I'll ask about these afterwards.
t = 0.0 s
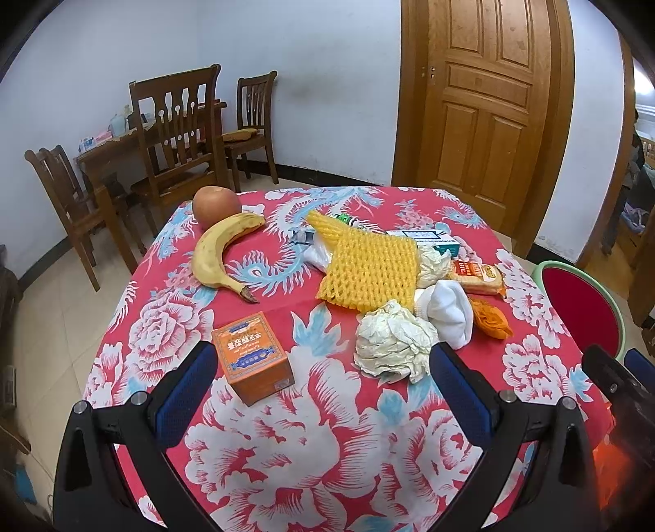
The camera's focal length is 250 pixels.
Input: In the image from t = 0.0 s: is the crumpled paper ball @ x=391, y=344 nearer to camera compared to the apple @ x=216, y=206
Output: Yes
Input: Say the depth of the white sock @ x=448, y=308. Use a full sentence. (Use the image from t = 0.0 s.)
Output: The estimated depth of the white sock @ x=448, y=308 from the camera is 18.0 centimeters.
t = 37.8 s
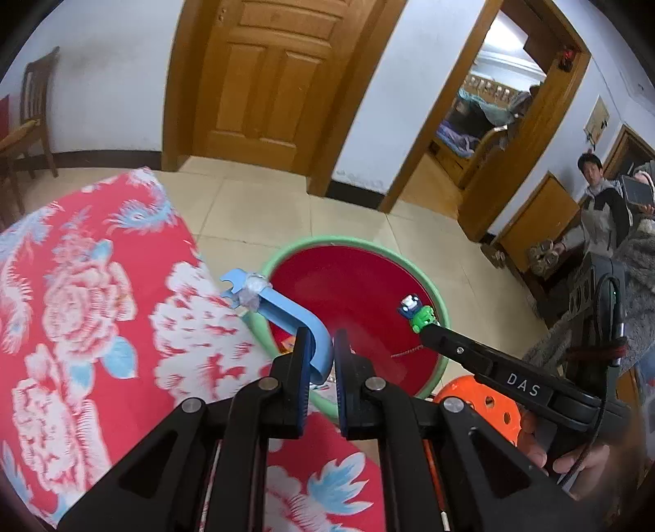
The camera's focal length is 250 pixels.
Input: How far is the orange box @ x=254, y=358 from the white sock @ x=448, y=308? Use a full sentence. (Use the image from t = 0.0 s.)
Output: A string stretched from the orange box @ x=254, y=358 to the white sock @ x=448, y=308 would measure 14.9 centimeters.
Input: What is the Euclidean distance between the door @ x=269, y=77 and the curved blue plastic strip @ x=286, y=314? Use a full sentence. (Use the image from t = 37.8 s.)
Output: The estimated distance from the curved blue plastic strip @ x=286, y=314 to the door @ x=269, y=77 is 141.8 centimeters.
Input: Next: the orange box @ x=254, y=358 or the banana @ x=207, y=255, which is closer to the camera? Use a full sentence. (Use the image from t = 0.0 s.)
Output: In the depth comparison of the orange box @ x=254, y=358 and the banana @ x=207, y=255, the closer one is the orange box.
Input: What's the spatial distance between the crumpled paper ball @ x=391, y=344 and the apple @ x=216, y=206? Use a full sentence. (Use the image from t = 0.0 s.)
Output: The vector from the crumpled paper ball @ x=391, y=344 to the apple @ x=216, y=206 has a length of 29.3 centimeters.
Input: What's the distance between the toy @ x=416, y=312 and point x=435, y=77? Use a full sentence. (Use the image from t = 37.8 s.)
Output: The distance from the toy @ x=416, y=312 to point x=435, y=77 is 129.9 centimeters.
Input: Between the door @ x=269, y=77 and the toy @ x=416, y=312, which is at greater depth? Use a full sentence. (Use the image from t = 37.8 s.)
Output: From the camera's viewpoint, the farther of the door @ x=269, y=77 and the toy @ x=416, y=312 is the door.
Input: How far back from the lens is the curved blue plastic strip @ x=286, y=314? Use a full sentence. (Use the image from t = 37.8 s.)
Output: From the lens, the curved blue plastic strip @ x=286, y=314 is about 12.7 centimeters away.
